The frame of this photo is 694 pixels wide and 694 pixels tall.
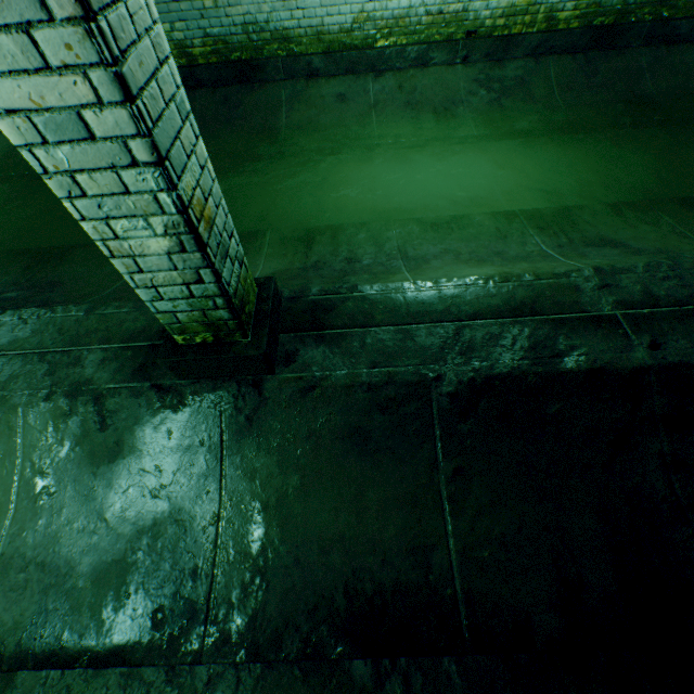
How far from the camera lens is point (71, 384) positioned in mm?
2197

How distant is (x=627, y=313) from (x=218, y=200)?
2.53m

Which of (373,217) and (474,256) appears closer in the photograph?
(474,256)

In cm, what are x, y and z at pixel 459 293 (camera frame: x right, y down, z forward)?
(78, -37, 242)

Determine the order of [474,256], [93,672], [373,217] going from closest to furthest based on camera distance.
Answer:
[93,672]
[474,256]
[373,217]

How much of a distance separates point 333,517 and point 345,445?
39 centimetres

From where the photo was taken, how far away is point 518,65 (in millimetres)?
4855

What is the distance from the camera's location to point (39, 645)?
68.0 inches

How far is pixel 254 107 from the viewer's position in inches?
195

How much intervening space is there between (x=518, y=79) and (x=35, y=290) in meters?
6.35

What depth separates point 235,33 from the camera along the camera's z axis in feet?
15.4

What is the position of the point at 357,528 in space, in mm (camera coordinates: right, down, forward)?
(56, 991, 1893)

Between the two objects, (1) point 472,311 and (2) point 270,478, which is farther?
(1) point 472,311

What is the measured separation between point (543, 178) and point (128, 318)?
4467mm

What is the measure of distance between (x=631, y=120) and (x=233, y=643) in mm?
6561

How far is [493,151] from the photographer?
4.41 m

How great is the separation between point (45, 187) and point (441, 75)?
5.65 m

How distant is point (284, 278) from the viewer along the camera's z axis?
289 centimetres

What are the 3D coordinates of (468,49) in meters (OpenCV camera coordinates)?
(1.70, -4.14, 4.83)

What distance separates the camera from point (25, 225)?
4156 millimetres

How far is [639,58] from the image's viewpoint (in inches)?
189

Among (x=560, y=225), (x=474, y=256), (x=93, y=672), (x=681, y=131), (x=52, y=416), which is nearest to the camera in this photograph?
(x=93, y=672)
